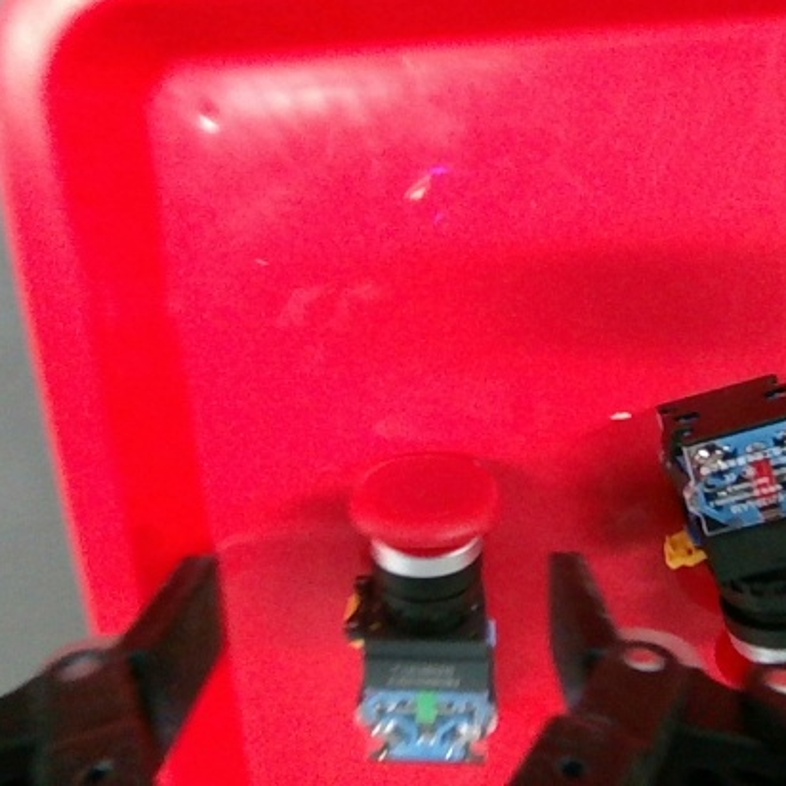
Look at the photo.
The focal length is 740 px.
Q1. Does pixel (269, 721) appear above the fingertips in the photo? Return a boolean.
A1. false

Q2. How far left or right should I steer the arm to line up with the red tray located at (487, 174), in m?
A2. 0.024 metres to the right

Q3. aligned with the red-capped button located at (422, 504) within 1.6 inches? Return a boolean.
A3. true

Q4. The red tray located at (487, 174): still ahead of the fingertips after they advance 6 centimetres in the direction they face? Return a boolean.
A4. false

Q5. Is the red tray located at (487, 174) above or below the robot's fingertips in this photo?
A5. above

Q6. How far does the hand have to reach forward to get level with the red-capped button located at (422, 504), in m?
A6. 0.029 metres

